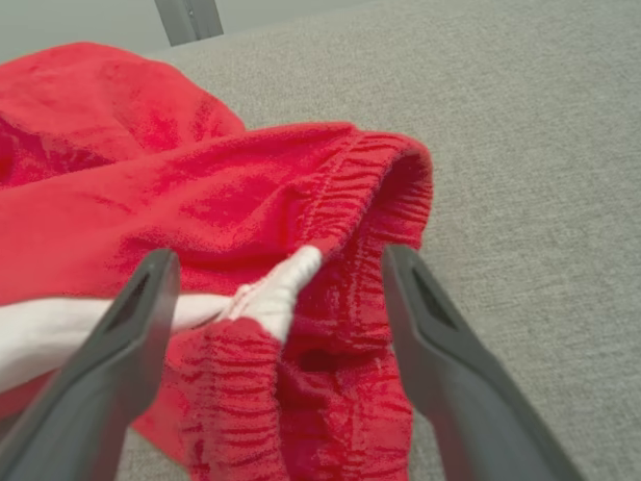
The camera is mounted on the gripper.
Input: depth of the garment at (x=94, y=193)
Output: 148mm
Input: Are the camera and the surface at (x=9, y=145) separated by more than 140mm?
Output: Yes
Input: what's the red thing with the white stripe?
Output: it's a piece of clothing with gathered, elastic-looking edges.
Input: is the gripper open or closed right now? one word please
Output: open
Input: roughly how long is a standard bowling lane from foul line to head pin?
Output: about 60 feet (18 m)
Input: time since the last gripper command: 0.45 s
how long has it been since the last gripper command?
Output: it's been 0.45 s since the last gripper command.
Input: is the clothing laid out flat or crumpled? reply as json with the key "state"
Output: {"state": "crumpled"}
